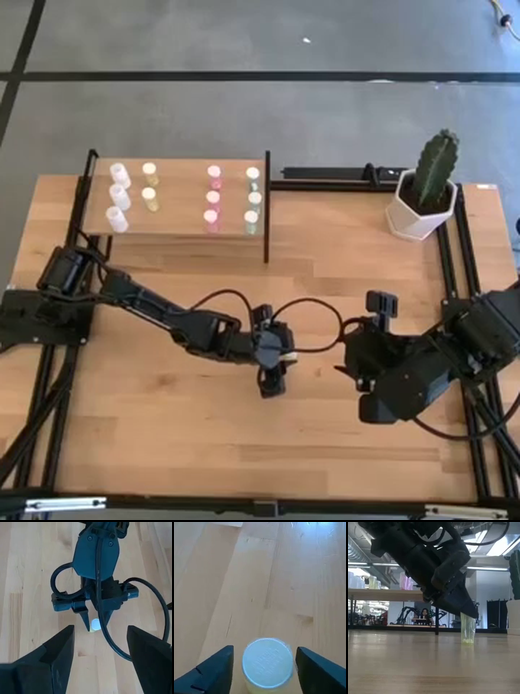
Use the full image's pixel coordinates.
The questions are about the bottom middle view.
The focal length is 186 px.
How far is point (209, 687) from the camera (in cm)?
6.2
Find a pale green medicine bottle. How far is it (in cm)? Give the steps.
Pixel: (268, 664)
Edges: (242, 669), (293, 664)
Size in the image = sqrt((293 - 242)^2 + (669 - 664)^2) = 51 px
Physical size: about 2.5 cm
Distance = focal length * physical size / size in the image = 186 * 2.5 / 51 = 9.1 cm
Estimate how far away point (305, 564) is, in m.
0.210
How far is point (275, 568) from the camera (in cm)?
20.6
